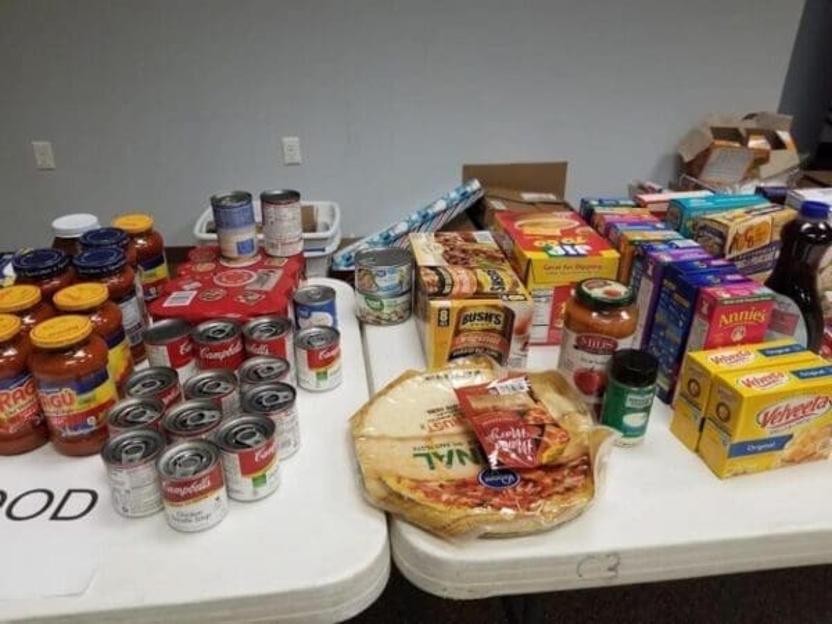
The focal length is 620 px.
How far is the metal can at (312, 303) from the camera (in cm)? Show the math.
Endpoints: (315, 283), (315, 326)
Actual size ≈ 7.6 cm
Size in the image = 326 − 283 = 43 px
Depth = focal length × actual size / size in the image = 620 × 7.6 / 43 = 109.6 cm
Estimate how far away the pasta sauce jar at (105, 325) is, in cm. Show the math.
Endpoints: (61, 288), (129, 376)
Actual size ≈ 16.4 cm
Size in the image = √((129 − 61)² + (376 − 288)²) = 111 px
Depth = focal length × actual size / size in the image = 620 × 16.4 / 111 = 91.6 cm
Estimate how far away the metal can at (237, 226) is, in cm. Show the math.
Endpoints: (230, 191), (240, 260)
Actual size ≈ 14.0 cm
Size in the image = √((240 − 230)² + (260 − 191)²) = 70 px
Depth = focal length × actual size / size in the image = 620 × 14.0 / 70 = 124.0 cm
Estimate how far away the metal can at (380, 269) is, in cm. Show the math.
Endpoints: (354, 272), (412, 272)
Actual size ≈ 11.6 cm
Size in the image = 412 − 354 = 58 px
Depth = focal length × actual size / size in the image = 620 × 11.6 / 58 = 124.0 cm
